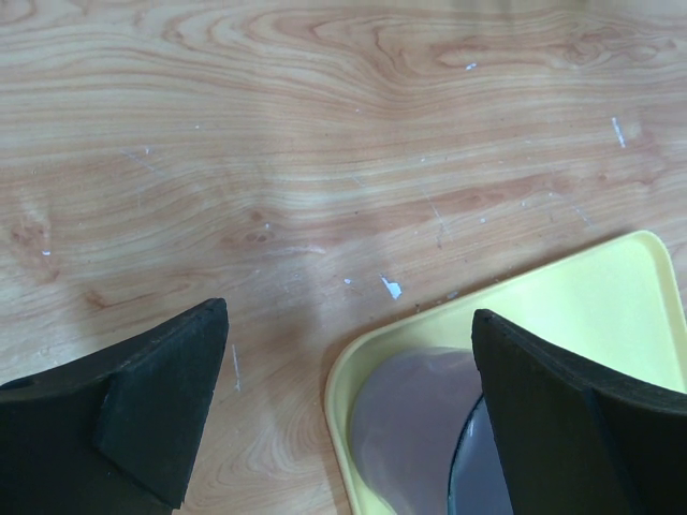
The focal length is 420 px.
does pixel (587, 112) sit closer to the lens than pixel (43, 230) does
Answer yes or no. Answer: No.
does pixel (541, 325) sit closer to the lens than pixel (6, 244) does
Answer yes or no. Answer: No.
does pixel (277, 145) sit closer to the lens than pixel (575, 61) does
Answer yes or no. Answer: Yes.
how far between pixel (6, 244) and pixel (575, 61)
(Unit: cm) Answer: 38.1cm.
Based on this photo, what's the distance between pixel (581, 219) and pixel (587, 112) (cm)? Answer: 8.8cm.
Distance of pixel (581, 219) from the lens (cm)? Answer: 31.2cm.
How far does pixel (541, 325) sit from pixel (277, 145) (cm)? Answer: 20.6cm.
